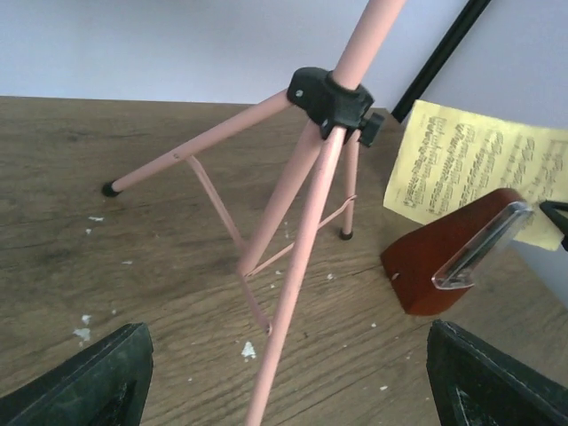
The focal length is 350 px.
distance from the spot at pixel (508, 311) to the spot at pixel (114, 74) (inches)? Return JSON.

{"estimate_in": 29.1}

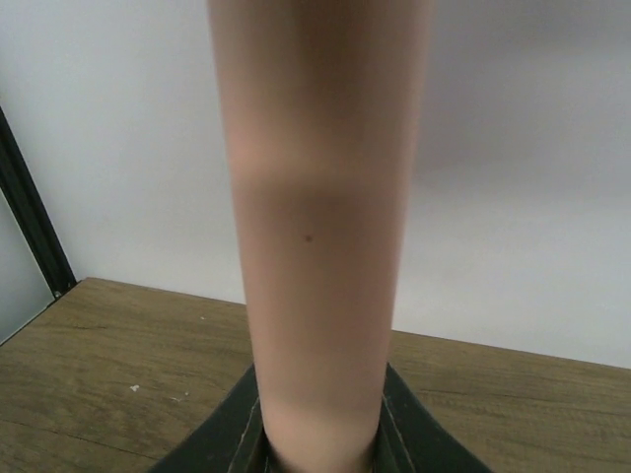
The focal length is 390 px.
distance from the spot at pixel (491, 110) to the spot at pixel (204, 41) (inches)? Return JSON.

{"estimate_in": 11.4}

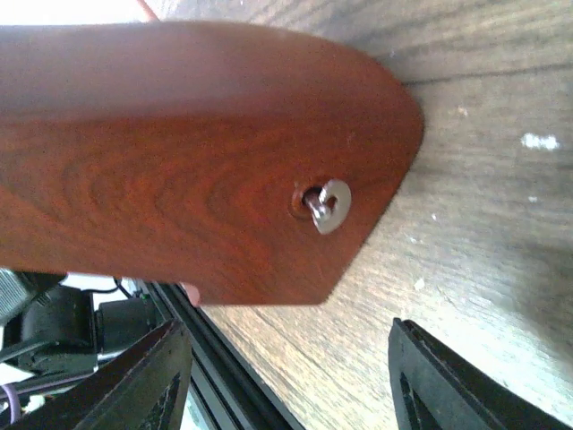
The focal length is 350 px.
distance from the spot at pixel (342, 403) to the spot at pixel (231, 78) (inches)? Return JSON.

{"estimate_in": 5.9}

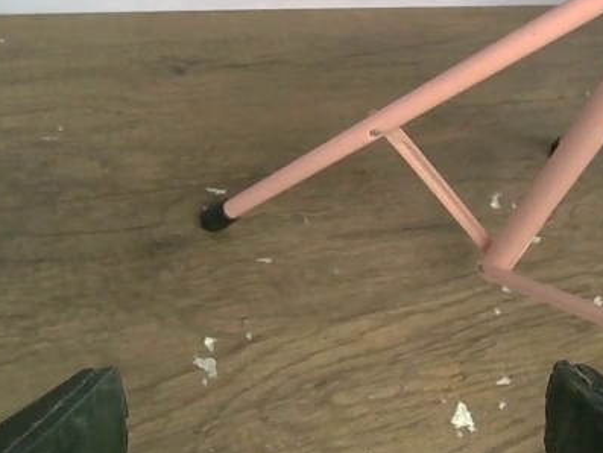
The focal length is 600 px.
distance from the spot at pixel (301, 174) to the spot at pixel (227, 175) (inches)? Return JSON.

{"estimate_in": 4.6}

